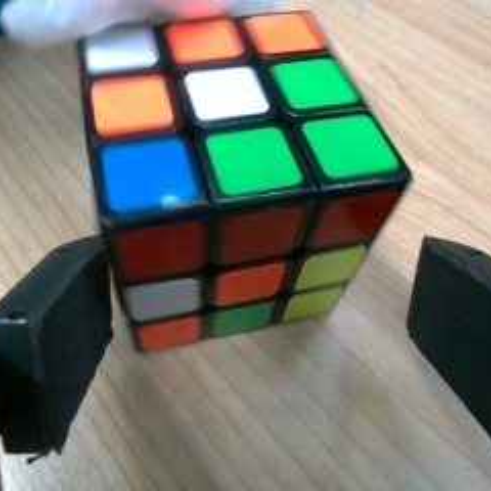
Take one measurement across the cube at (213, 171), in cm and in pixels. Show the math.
True size ≈ 4.6 cm
Endpoints: (97, 196), (385, 136)
Size in the image = √((385 - 97)² + (196 - 136)²) = 294 px
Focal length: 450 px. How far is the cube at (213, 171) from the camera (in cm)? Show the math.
Distance = focal length · true size / size in the image = 450 · 4.6 / 294 = 7.0 cm
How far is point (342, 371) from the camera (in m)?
0.115
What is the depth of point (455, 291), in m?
0.081
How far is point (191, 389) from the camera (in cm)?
11.0
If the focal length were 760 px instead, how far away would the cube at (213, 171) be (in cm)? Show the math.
Distance = focal length · true size / size in the image = 760 · 4.6 / 294 = 11.9 cm
